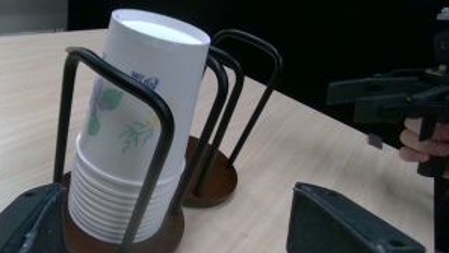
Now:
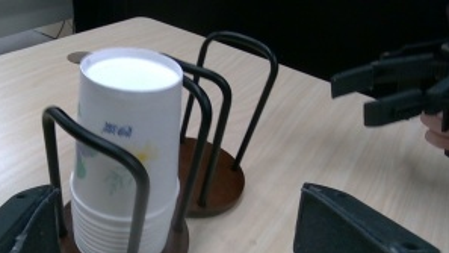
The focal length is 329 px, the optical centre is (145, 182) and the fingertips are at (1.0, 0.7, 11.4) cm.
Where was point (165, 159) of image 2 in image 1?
[183, 121]
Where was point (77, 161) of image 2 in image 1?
[91, 117]
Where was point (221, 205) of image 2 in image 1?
[215, 197]
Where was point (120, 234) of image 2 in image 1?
[125, 199]
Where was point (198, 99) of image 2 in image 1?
[216, 73]
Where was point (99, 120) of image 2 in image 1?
[125, 69]
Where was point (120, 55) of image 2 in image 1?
[147, 19]
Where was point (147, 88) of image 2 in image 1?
[179, 41]
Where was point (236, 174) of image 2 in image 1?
[230, 172]
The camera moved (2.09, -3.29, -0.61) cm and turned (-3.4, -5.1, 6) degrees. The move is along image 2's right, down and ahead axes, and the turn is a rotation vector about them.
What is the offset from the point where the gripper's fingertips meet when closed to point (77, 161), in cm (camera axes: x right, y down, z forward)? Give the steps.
Match in image 1: (91, 117)
Lens distortion: small
With the camera's turn undone = (91, 117) rotated by (3.4, 5.1, -6) degrees = (113, 102)
Disparity in y = 102 - 161 = -59 px
Pixels from centre = 102 - 182 = -80 px
Depth = (focal length · move down - pixels from centre · move ahead) / disparity = (329 · (-3.29) - (-80) · (-0.61)) / (-59) = (-1082.41 - 48.8) / (-59) = -1131.21 / (-59) = 19.2 cm
Right of the camera = (x - centre x) · depth / focal length = (77 - 145) · 19.2 / 329 = -4.0 cm
Down from the camera = (y - centre y) · depth / focal length = (161 - 182) · 19.2 / 329 = -1.2 cm
Offset = (right, down, depth) - fingertips = (-4.0, -1.2, 19.2) - (1.0, 0.7, 11.4) = (-5.0, -1.9, 7.8) cm
Between the fingers? no
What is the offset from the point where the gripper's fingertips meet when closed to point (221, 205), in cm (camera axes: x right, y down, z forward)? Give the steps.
Match in image 1: (215, 197)
Lens distortion: small
With the camera's turn undone = (215, 197) rotated by (3.4, 5.1, -6) degrees = (246, 168)
Disparity in y = 168 - 205 = -37 px
Pixels from centre = 168 - 182 = -14 px
Depth = (focal length · move down - pixels from centre · move ahead) / disparity = (329 · (-3.29) - (-14) · (-0.61)) / (-37) = (-1082.41 - 8.54) / (-37) = -1090.95 / (-37) = 29.5 cm
Right of the camera = (x - centre x) · depth / focal length = (221 - 145) · 29.5 / 329 = 6.8 cm
Down from the camera = (y - centre y) · depth / focal length = (205 - 182) · 29.5 / 329 = 2.1 cm
Offset = (right, down, depth) - fingertips = (6.8, 2.1, 29.5) - (1.0, 0.7, 11.4) = (5.8, 1.4, 18.1) cm
Between the fingers? no
